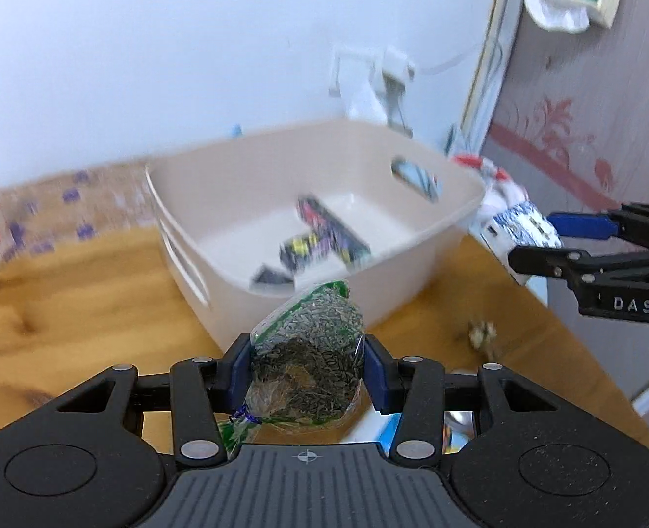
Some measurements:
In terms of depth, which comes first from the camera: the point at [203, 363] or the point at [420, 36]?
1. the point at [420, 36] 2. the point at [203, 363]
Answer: 2
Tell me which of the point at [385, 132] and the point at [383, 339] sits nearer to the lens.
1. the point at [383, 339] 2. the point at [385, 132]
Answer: 1
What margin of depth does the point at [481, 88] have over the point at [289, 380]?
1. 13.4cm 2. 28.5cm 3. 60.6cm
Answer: 3
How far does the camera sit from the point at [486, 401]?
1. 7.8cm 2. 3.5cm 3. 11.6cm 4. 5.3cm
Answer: 1
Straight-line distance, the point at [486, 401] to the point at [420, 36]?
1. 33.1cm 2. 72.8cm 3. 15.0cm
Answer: 2
